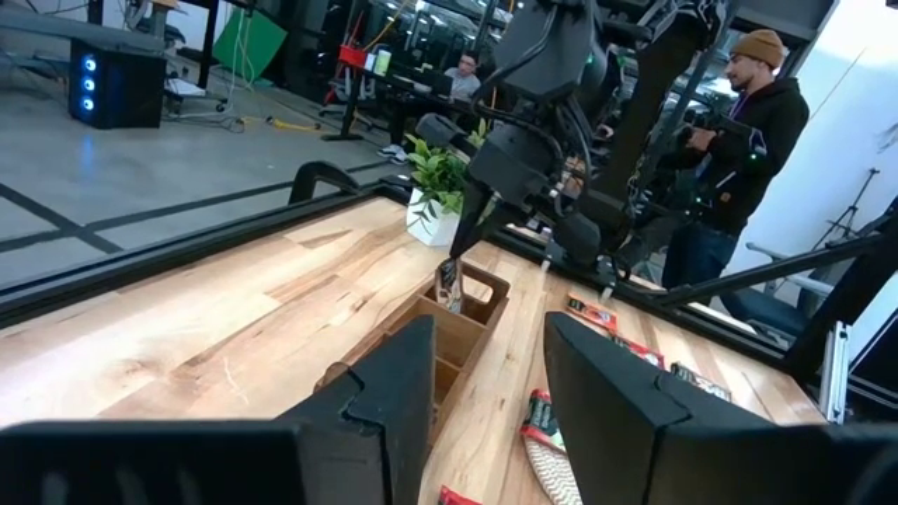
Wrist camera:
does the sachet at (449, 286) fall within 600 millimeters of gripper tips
Yes
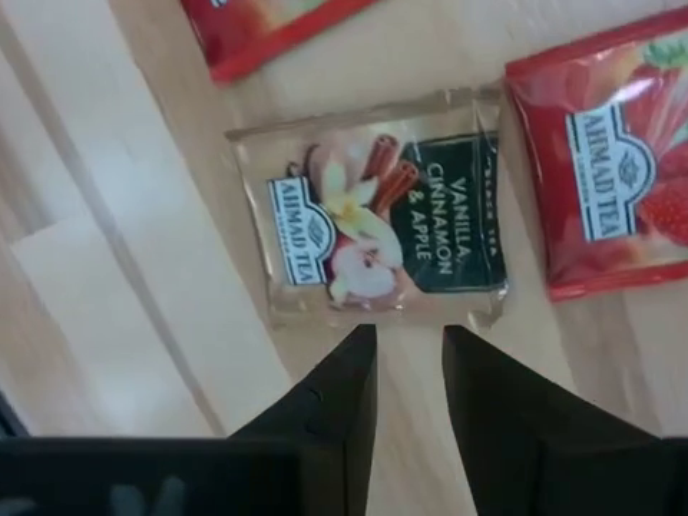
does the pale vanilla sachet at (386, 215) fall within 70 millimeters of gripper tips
Yes
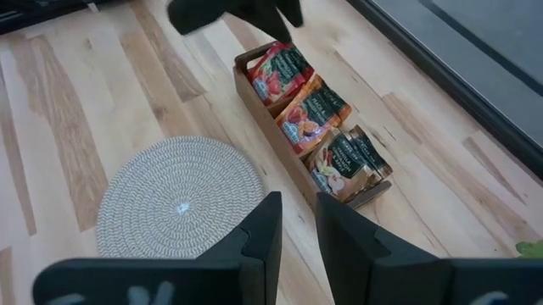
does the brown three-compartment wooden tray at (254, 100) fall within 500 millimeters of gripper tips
Yes
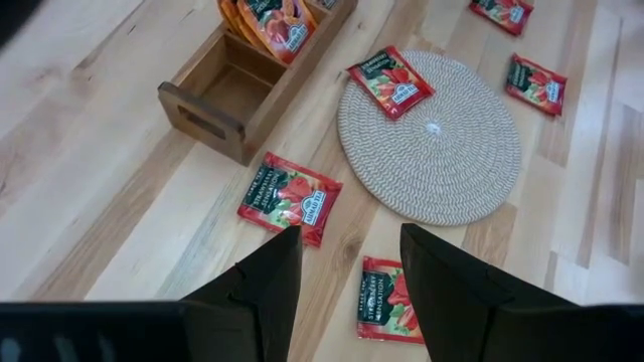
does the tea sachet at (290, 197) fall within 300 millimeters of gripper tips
Yes
